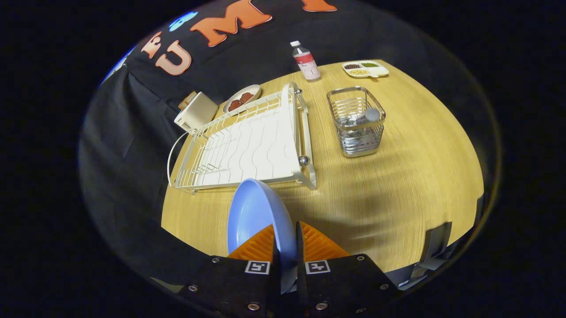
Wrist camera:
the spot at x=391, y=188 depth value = 18 centimeters
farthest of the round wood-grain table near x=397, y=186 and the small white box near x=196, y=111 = The small white box
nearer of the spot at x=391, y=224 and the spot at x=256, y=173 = The spot at x=391, y=224
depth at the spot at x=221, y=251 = 26 centimeters
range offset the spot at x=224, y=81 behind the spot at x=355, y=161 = 38 centimeters
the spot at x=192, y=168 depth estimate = 46 centimeters
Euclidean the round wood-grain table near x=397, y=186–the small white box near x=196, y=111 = 70 centimeters
